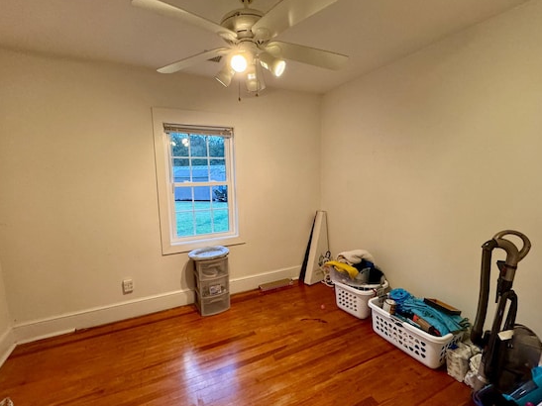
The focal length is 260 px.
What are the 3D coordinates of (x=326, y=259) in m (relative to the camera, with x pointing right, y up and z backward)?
(0.72, -0.75, -3.36)

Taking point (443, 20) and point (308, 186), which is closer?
point (443, 20)

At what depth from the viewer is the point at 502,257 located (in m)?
1.83

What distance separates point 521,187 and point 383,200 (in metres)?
1.06

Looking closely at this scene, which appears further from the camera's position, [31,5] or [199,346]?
[199,346]

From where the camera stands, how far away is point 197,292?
264cm

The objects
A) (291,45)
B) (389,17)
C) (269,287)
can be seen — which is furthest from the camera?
(269,287)

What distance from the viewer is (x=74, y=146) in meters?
2.19

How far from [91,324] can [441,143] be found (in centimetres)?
347

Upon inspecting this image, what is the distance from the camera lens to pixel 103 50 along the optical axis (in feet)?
6.72

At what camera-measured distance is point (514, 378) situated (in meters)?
1.45

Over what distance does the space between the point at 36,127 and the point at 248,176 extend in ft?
6.22

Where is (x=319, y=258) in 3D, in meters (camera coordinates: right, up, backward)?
(0.63, -0.74, -3.34)

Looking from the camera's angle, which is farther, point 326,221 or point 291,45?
point 326,221

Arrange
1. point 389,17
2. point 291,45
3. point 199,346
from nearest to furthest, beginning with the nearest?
point 291,45, point 389,17, point 199,346

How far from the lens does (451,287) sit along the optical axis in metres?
2.12

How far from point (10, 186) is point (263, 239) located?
92.4 inches

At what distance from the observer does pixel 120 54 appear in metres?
2.13

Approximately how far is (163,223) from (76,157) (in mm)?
923

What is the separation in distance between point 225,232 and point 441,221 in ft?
7.04

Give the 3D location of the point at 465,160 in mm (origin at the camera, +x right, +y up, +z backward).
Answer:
(1483, 318, -1992)

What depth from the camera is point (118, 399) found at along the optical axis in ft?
5.20

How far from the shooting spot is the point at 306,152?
3322 mm
